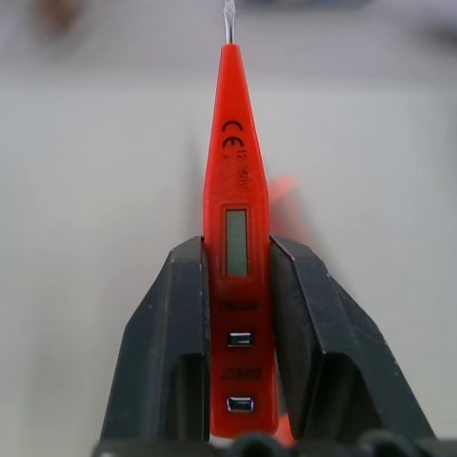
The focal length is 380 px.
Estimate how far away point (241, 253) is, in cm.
8.7
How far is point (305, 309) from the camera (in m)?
0.066
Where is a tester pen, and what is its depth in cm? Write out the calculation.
Location: (234, 248)
Edges: (204, 219), (268, 217)
Span in pixels = √((268 - 204)² + (219 - 217)²) = 64 px
Real span ≈ 1.5 cm
Distance = focal length × real span / span in pixels = 380 × 1.5 / 64 = 8.9 cm
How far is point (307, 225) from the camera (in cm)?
16.5
